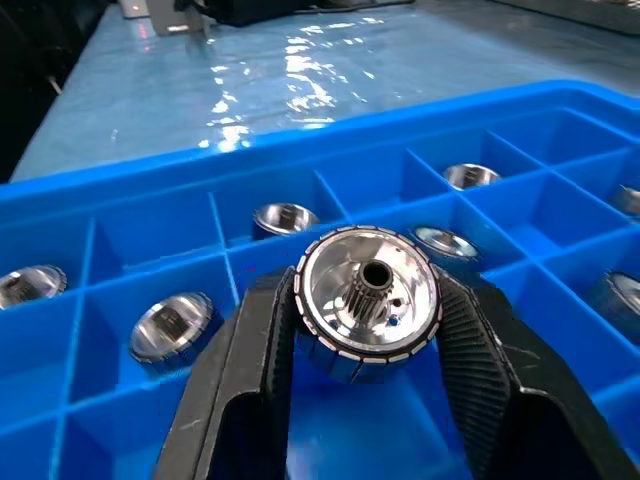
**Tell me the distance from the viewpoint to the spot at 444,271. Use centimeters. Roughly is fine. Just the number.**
10

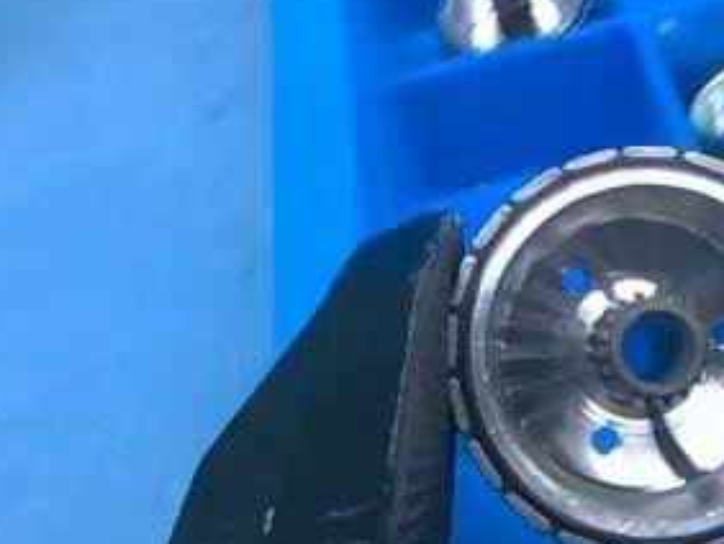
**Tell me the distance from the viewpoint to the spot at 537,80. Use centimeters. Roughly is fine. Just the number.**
20

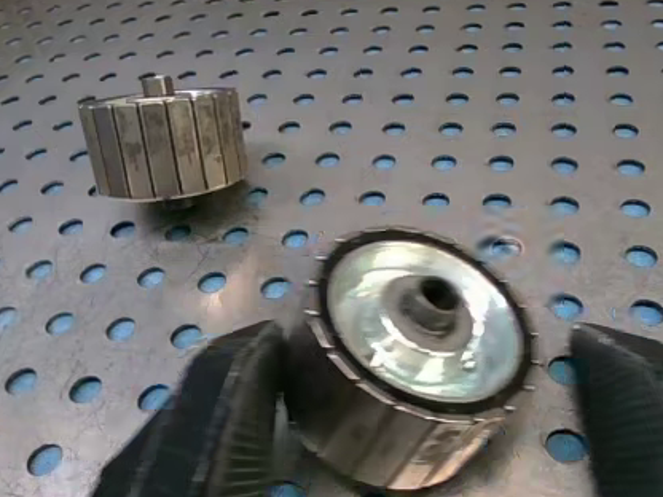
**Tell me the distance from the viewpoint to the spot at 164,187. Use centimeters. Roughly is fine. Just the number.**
14

